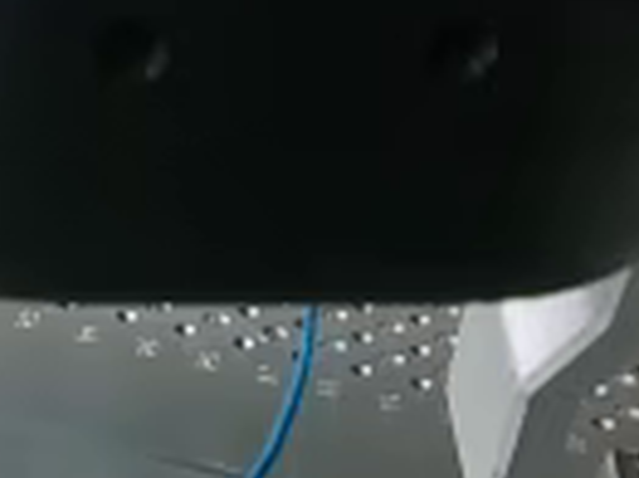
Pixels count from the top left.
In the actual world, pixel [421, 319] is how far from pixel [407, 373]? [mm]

Roughly 36 mm.

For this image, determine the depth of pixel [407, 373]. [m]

It's roughly 0.499 m from the lens.

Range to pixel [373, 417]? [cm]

47.2 cm or so.

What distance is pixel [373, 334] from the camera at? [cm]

About 51.4 cm.

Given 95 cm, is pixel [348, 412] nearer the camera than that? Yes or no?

Yes.

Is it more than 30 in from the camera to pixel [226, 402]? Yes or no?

No.

